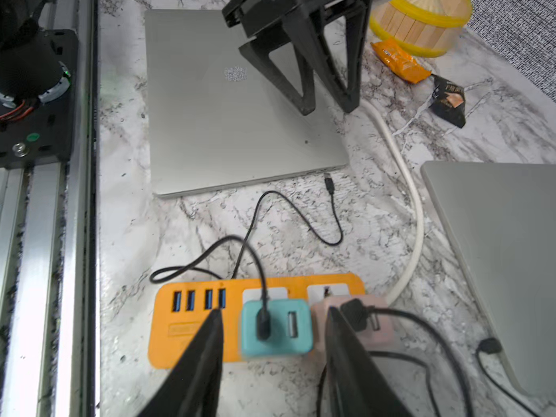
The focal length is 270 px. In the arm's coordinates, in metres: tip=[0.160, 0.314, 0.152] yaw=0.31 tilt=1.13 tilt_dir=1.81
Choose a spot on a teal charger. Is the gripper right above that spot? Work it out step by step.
Teal charger: at (291, 340)
Where the gripper would land: (258, 348)
Error right in the image ≈ 0.019 m
Error up in the image ≈ 0.004 m
Image right, in the arm's axes = (cos(yaw), sin(yaw)) = (cos(0.31), sin(0.31)) = (0.952, 0.305)
Image up, in the arm's axes = (-sin(yaw), cos(yaw)) = (-0.305, 0.952)
Move = error right × image right + error up × image up = 0.019 × (0.952, 0.305) + 0.004 × (-0.305, 0.952) = (0.017, 0.010) m
New position = tip + move = (0.160, 0.314) + (0.017, 0.010) = (0.177, 0.324) m
Length of the move = √(0.017² + 0.010²) = 0.01972 m
Lined up (within 0.02 m)? 0.01972 < 0.02, so yes
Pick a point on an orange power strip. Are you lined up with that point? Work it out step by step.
Orange power strip: at (185, 301)
Where the gripper would land: (258, 348)
Error right in the image ≈ -0.049 m
Error up in the image ≈ 0.030 m
Image right, in the arm's axes = (cos(yaw), sin(yaw)) = (cos(0.31), sin(0.31)) = (0.952, 0.305)
Image up, in the arm's axes = (-sin(yaw), cos(yaw)) = (-0.305, 0.952)
Move = error right × image right + error up × image up = -0.049 × (0.952, 0.305) + 0.030 × (-0.305, 0.952) = (-0.056, 0.014) m
New position = tip + move = (0.160, 0.314) + (-0.056, 0.014) = (0.104, 0.328) m
Length of the move = √((-0.056)² + 0.014²) = 0.058 m
Lined up (within 0.02 m)? 0.058 ≥ 0.02, so no
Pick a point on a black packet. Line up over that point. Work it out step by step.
Black packet: at (449, 100)
Where the gripper would land: (258, 348)
Error right in the image ≈ 0.271 m
Error up in the image ≈ 0.304 m
Image right, in the arm's axes = (cos(yaw), sin(yaw)) = (cos(0.31), sin(0.31)) = (0.952, 0.305)
Image up, in the arm's axes = (-sin(yaw), cos(yaw)) = (-0.305, 0.952)
Move = error right × image right + error up × image up = 0.271 × (0.952, 0.305) + 0.304 × (-0.305, 0.952) = (0.165, 0.372) m
New position = tip + move = (0.160, 0.314) + (0.165, 0.372) = (0.325, 0.686) m
Length of the move = √(0.165² + 0.372²) = 0.407 m
Lined up before the move (within 0.02 m)? 0.407 ≥ 0.02, so no
